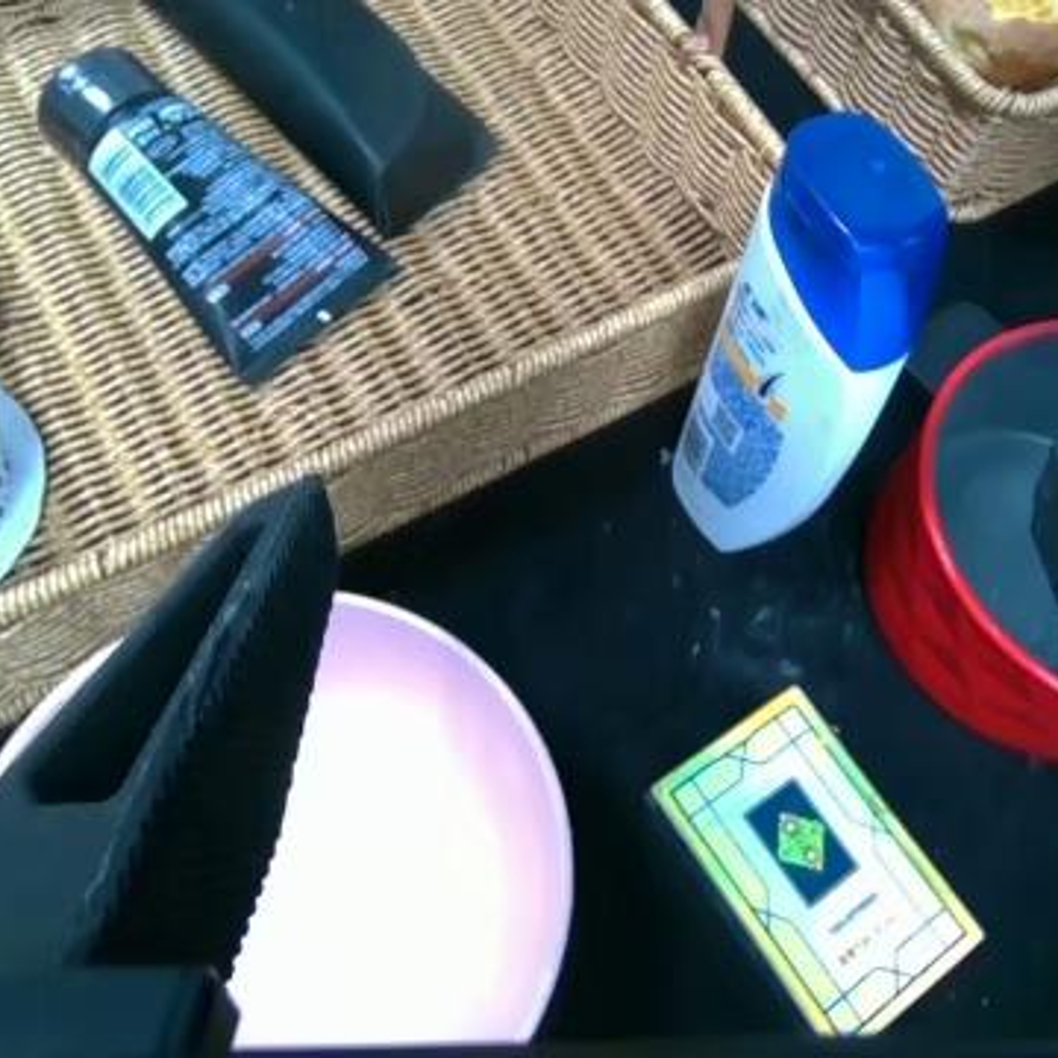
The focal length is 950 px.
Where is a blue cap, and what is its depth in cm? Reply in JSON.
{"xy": [856, 207], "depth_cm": 21.5}
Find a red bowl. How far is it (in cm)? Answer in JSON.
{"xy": [1047, 383], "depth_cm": 35.8}
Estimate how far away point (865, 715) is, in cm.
33.6
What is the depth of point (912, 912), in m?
0.296
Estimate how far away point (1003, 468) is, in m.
0.385
